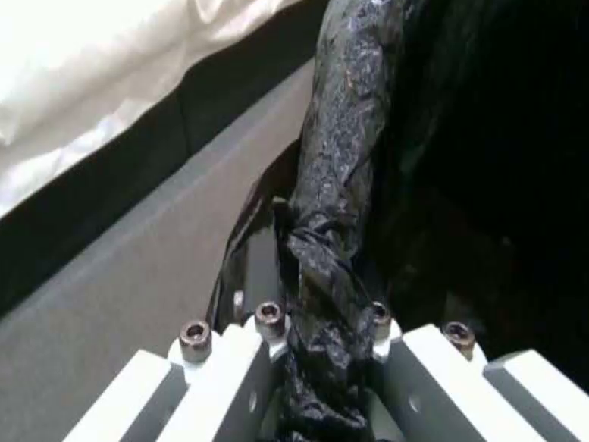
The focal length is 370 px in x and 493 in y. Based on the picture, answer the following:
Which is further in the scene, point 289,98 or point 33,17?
point 289,98

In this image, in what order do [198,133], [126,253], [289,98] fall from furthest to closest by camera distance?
[289,98]
[198,133]
[126,253]

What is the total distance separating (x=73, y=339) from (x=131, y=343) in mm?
80

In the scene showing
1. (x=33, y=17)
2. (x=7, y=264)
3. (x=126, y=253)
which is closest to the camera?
(x=33, y=17)

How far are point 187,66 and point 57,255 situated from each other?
0.225 metres

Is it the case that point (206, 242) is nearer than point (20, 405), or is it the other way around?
point (20, 405)

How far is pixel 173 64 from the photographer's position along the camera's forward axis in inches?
16.41

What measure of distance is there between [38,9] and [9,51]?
0.033 metres

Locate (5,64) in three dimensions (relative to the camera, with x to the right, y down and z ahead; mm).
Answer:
(-206, -84, 250)

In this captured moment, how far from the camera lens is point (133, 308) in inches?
17.99

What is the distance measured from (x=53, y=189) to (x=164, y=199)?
0.145 meters

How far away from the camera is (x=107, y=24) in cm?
31.7

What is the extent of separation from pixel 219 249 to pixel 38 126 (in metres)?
0.319

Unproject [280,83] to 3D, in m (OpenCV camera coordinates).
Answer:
(-0.028, -0.204, 0.736)

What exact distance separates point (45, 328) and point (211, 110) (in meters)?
0.313

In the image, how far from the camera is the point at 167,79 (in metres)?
0.419

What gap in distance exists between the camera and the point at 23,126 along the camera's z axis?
10.79 inches

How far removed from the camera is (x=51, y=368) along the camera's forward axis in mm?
380

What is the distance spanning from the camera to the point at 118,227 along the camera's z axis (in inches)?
16.92

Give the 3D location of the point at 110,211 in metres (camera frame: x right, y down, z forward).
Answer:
(-0.214, -0.008, 0.418)

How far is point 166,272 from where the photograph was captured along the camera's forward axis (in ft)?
1.616

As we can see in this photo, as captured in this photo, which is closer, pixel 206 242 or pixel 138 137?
pixel 138 137

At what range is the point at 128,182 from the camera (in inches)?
17.11
